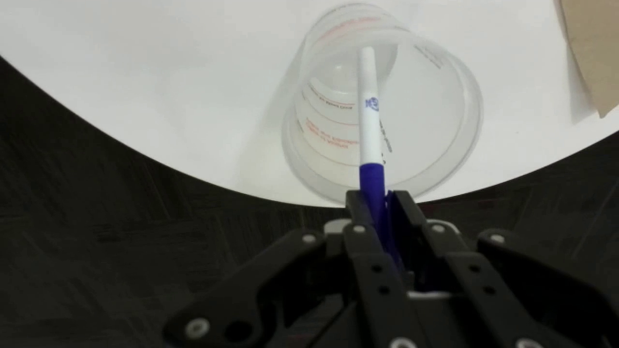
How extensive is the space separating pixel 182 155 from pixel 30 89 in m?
1.001

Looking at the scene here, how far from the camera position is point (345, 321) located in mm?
87

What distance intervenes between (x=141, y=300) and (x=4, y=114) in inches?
38.45

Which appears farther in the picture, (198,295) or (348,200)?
(198,295)

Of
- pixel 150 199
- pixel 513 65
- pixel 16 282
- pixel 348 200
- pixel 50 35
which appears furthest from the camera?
pixel 16 282

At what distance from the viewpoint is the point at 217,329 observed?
0.270 feet

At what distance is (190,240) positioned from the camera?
4.601 feet

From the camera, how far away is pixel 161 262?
1.479m

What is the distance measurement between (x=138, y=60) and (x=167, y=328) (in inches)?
8.40

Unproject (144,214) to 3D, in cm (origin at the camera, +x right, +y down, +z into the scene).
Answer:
(-61.7, 14.4, 130.4)

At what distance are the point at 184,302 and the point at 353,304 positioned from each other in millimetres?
1787

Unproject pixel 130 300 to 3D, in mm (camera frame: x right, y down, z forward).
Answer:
(-842, 579, 1639)

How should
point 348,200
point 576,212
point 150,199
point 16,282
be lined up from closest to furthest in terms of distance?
point 348,200
point 150,199
point 576,212
point 16,282

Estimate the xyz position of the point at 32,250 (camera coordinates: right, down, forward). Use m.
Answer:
(-1.104, 0.295, 1.398)

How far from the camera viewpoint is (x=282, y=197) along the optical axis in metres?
0.323

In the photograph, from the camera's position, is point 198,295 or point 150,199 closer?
point 150,199

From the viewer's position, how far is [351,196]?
0.161 meters

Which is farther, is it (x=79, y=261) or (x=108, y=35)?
(x=79, y=261)

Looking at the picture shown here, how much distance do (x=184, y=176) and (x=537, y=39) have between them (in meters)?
1.121

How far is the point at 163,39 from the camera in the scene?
233 mm

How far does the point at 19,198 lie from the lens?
4.037 ft

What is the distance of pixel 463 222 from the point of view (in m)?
1.402

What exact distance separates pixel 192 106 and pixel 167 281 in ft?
4.924
